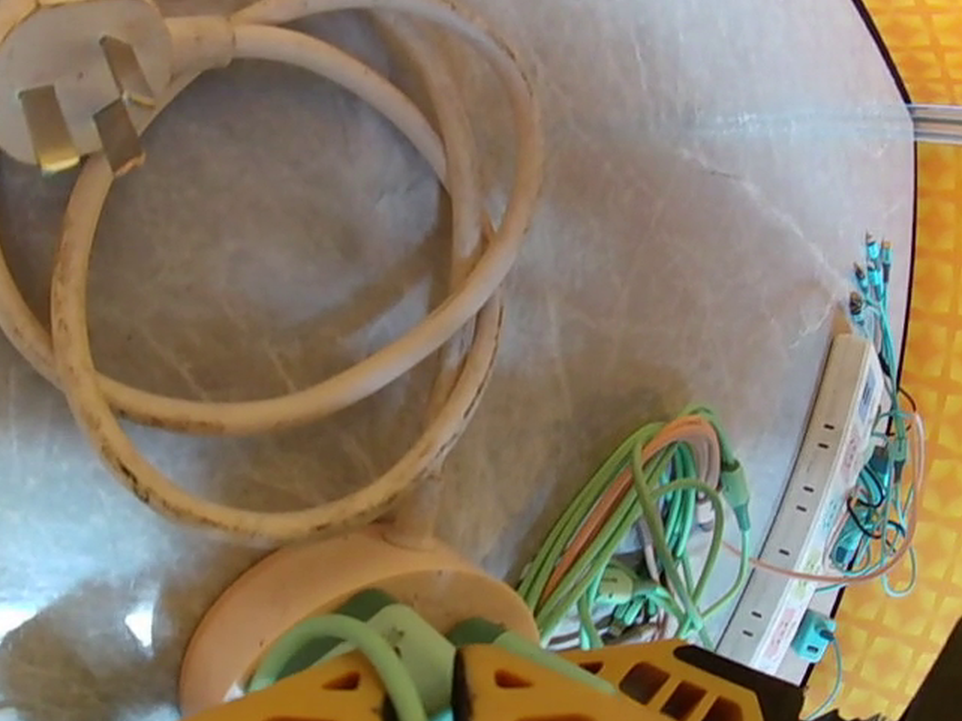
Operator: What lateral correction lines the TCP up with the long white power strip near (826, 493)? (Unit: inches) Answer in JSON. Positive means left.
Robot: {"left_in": -10.0}
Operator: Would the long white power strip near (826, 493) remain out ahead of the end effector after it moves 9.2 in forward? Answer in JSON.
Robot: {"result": false}
